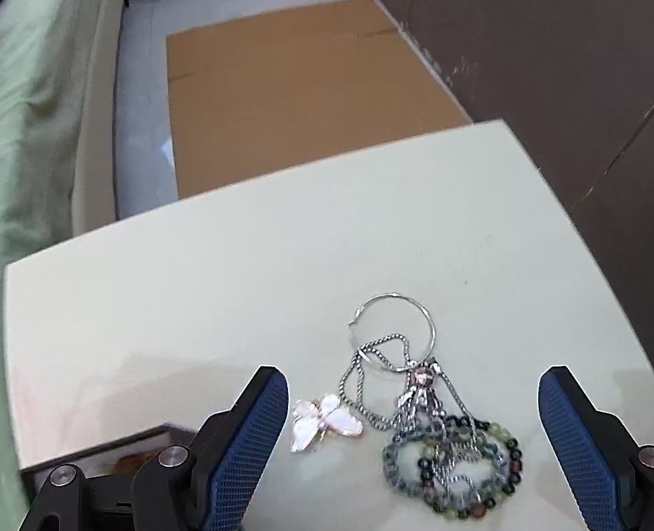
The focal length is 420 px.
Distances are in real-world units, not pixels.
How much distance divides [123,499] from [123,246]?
0.233 m

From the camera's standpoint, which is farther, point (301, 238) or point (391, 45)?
point (391, 45)

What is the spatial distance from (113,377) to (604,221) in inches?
29.00

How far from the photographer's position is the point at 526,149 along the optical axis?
759mm

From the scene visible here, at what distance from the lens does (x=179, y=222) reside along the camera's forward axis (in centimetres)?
28.1

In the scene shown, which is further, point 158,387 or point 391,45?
point 391,45

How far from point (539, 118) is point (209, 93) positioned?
2.532 feet

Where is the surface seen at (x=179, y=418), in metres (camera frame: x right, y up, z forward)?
(-0.090, -0.088, 0.225)

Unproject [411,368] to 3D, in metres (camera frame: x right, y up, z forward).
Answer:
(0.049, -0.061, 0.237)

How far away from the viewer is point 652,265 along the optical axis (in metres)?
0.521

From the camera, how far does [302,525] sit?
199 mm

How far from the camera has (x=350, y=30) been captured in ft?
3.536

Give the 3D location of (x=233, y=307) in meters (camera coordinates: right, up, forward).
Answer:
(-0.059, -0.026, 0.255)

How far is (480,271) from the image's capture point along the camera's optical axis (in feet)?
0.862

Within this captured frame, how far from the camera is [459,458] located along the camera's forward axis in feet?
0.699

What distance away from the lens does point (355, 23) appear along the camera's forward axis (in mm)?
1094

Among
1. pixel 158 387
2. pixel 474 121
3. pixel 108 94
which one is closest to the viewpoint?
pixel 158 387

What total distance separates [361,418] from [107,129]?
773 mm

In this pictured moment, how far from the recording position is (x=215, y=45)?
1053 mm

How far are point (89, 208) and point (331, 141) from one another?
1.735 feet

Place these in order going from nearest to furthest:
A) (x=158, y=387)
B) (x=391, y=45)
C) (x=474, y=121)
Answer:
(x=158, y=387) < (x=474, y=121) < (x=391, y=45)

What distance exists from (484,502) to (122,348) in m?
0.237

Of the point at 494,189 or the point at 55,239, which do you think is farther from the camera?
the point at 55,239
